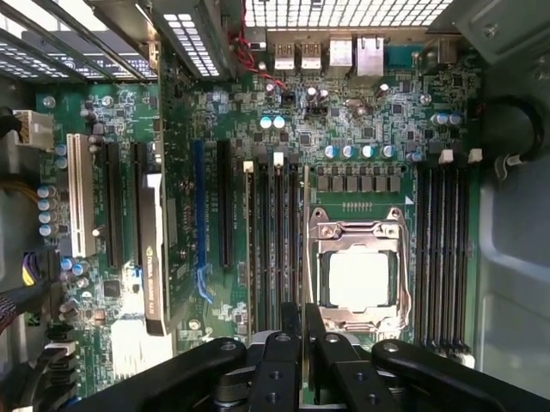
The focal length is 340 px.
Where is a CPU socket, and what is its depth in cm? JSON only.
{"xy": [357, 285], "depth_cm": 24.5}
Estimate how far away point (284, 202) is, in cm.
24.4
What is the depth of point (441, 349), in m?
0.25
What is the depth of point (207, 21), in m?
0.15
